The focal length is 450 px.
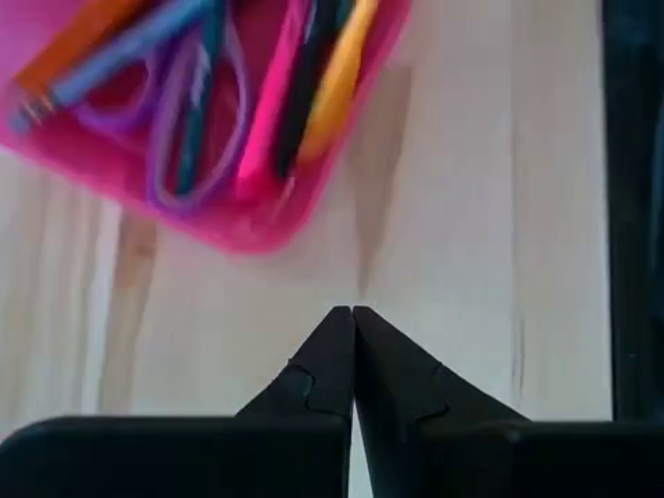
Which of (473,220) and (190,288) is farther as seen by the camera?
(473,220)

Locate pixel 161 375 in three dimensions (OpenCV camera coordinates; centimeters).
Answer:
(-7.3, 5.4, 18.7)

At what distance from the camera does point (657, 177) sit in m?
0.234

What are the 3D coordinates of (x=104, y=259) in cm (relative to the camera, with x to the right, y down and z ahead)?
(-9.8, 0.4, 18.7)

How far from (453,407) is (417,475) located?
10 millimetres

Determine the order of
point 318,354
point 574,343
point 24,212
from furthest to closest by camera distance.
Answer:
1. point 574,343
2. point 24,212
3. point 318,354

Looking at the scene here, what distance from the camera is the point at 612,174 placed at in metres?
0.233

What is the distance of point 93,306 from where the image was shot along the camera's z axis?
184 millimetres

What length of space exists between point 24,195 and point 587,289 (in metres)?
0.263

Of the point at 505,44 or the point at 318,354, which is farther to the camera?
the point at 505,44

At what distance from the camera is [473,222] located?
22.3 cm

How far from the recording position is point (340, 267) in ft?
0.680

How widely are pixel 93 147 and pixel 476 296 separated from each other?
187mm

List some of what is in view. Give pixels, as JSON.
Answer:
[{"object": "orange pencil", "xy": [78, 46]}, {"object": "pink pen", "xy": [271, 97]}]

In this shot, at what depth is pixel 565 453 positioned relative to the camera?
36mm

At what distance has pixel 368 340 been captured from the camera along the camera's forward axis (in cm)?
8.5

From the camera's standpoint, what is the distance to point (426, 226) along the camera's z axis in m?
0.218

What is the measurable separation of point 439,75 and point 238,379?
176 mm
